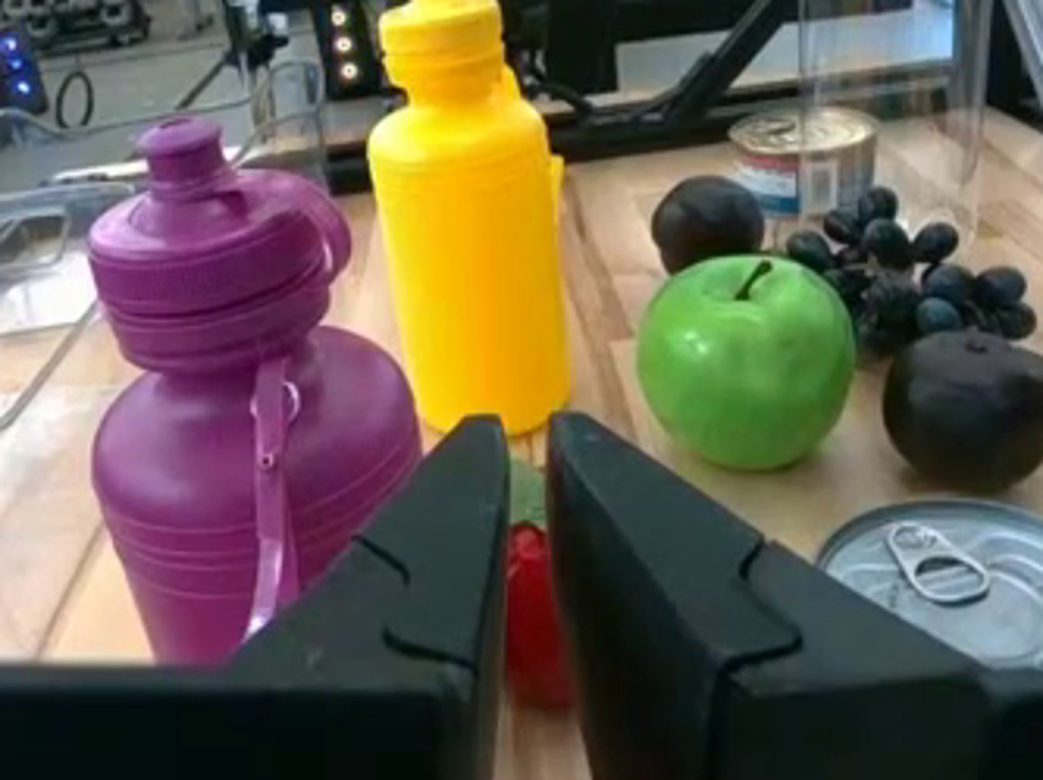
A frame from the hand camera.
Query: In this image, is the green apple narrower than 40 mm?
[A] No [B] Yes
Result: [A]
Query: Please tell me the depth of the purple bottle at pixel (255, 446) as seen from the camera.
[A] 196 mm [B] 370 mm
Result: [A]
